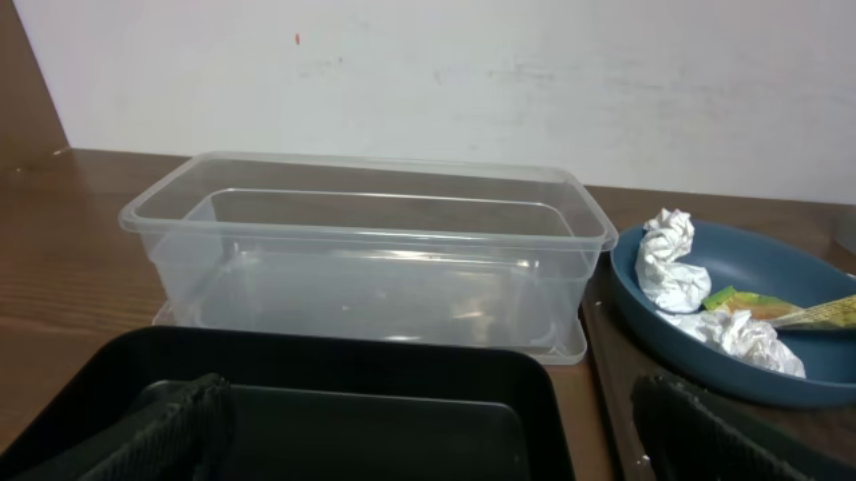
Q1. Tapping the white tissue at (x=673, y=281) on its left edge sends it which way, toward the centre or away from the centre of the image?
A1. away from the centre

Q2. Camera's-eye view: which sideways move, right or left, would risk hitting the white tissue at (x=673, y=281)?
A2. right

